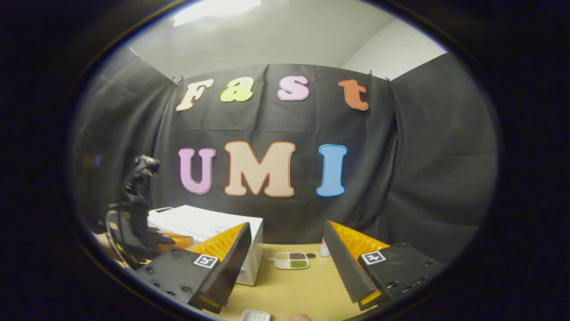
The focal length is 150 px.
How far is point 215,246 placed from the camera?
8.8cm

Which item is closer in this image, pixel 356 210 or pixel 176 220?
pixel 176 220

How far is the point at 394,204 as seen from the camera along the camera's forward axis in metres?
0.65

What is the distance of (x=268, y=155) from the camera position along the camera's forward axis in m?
0.76

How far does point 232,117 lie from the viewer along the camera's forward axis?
2.551ft

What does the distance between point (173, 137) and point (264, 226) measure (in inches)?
35.66

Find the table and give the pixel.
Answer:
(290, 290)

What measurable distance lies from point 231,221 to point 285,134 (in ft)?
1.85

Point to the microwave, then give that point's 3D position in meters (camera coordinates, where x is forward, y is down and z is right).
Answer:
[200, 223], at (0.432, 0.258, -0.325)

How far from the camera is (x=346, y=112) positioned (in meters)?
0.77

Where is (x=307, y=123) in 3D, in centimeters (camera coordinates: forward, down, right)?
(77.5, -25.7, 12.2)

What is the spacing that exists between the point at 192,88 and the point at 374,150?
139.5 cm

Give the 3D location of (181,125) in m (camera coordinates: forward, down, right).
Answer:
(0.768, -0.298, -0.730)

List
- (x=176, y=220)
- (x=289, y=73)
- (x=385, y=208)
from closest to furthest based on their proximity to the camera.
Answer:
(x=176, y=220), (x=385, y=208), (x=289, y=73)

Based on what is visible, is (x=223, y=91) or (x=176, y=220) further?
(x=223, y=91)

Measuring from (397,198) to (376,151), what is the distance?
353 millimetres

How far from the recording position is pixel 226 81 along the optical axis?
0.81 meters

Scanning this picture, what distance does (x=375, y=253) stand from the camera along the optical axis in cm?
6.2

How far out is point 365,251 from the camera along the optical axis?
78 mm

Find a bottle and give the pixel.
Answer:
(324, 249)
